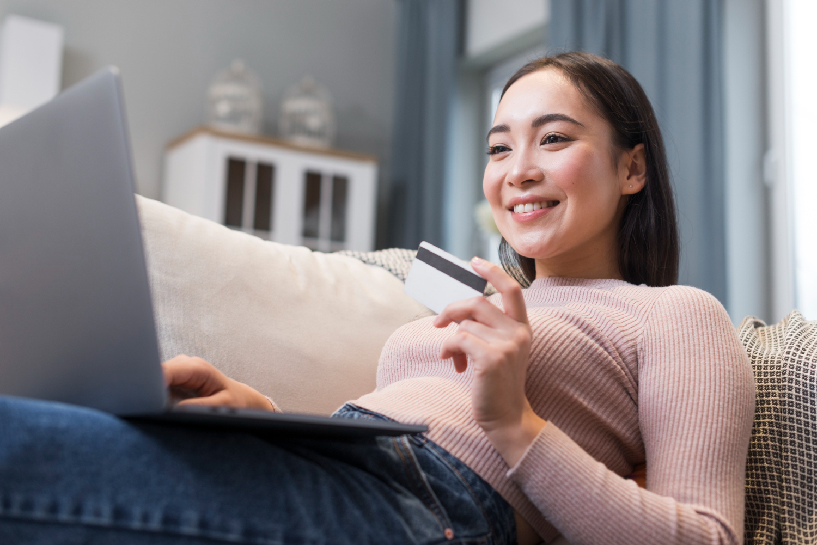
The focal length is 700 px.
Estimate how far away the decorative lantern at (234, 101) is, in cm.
339.6
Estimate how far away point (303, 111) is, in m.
3.578
